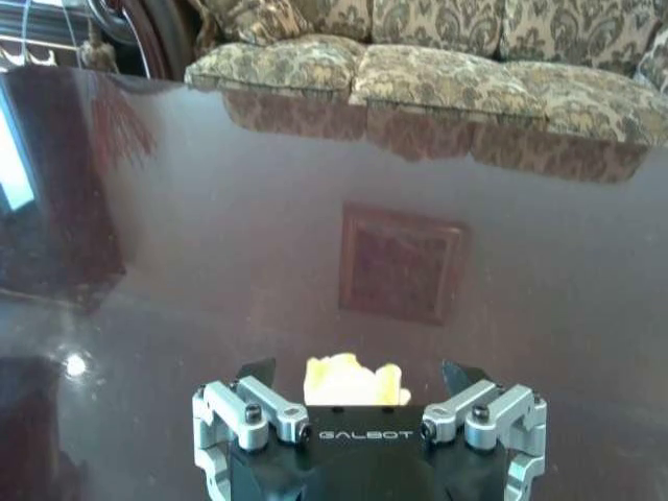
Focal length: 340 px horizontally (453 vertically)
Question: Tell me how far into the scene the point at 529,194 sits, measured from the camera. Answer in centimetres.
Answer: 43.6 cm.

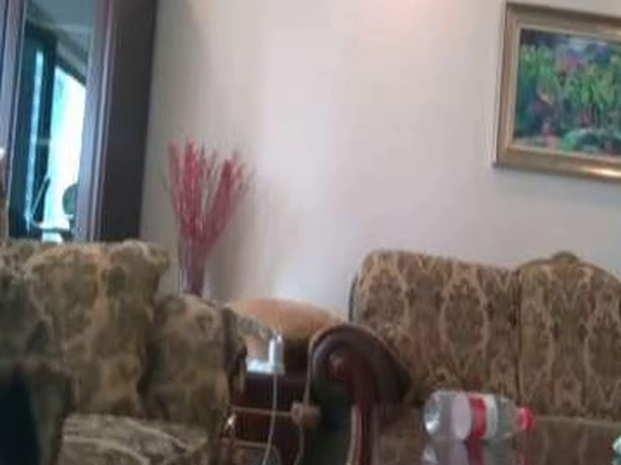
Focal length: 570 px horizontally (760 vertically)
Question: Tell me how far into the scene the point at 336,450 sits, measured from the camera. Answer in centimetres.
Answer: 196.1 cm.

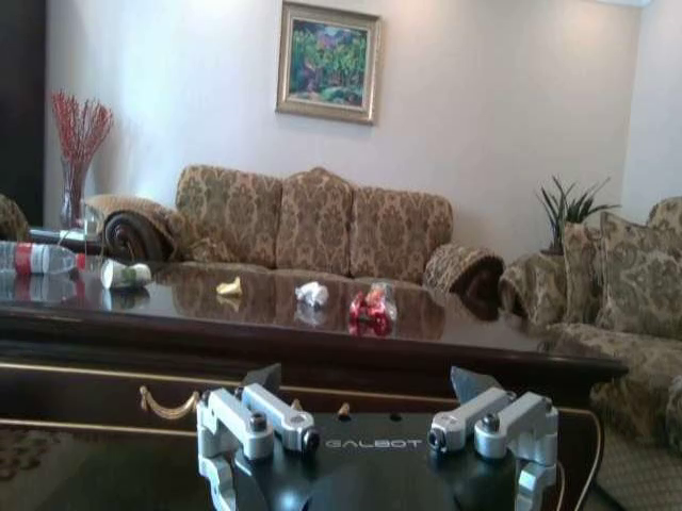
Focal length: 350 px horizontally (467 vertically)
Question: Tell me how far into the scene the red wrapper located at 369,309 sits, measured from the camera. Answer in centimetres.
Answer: 86.9 cm.

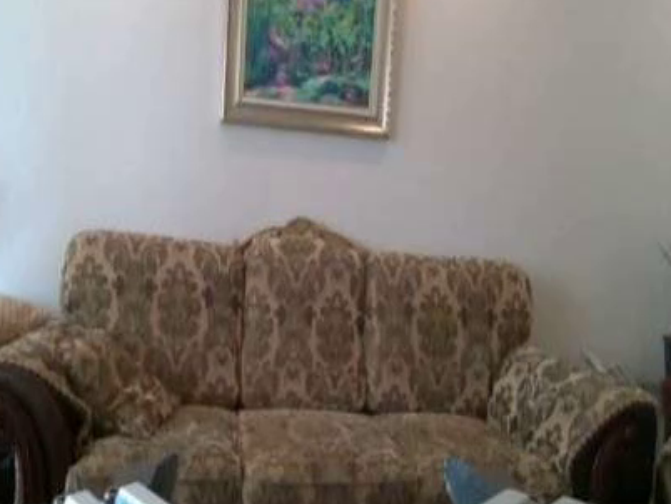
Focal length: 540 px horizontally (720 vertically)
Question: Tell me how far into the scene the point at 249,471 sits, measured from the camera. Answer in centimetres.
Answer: 165.1 cm.

